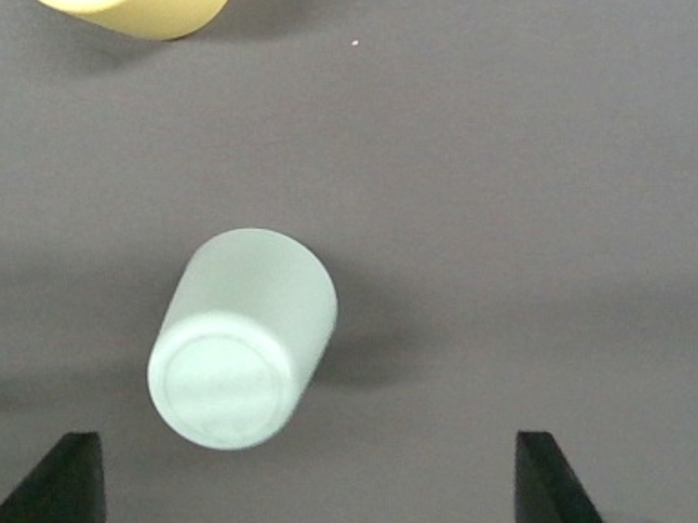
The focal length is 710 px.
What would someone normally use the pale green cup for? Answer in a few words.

Holding drinks

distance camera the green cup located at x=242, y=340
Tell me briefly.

Approximately 25.5 cm.

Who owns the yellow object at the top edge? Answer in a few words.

Can't tell from the photo

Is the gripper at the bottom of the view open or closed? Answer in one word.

Open

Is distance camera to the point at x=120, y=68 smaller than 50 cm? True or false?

True.

